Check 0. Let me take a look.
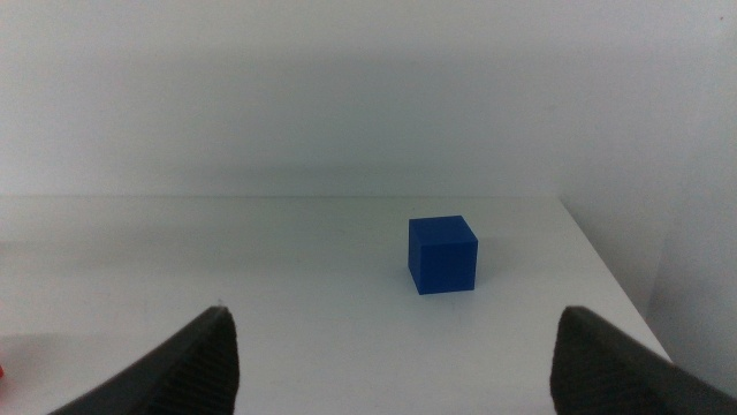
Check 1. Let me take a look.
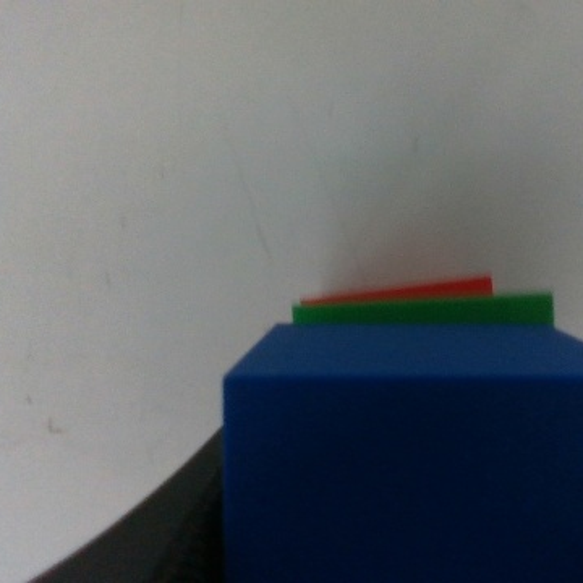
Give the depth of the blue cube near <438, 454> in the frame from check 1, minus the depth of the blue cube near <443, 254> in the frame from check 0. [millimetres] -338 mm
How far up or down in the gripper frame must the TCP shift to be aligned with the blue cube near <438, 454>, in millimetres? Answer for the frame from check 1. 16 mm up
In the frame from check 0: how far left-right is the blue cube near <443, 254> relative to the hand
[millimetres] 58 mm to the right
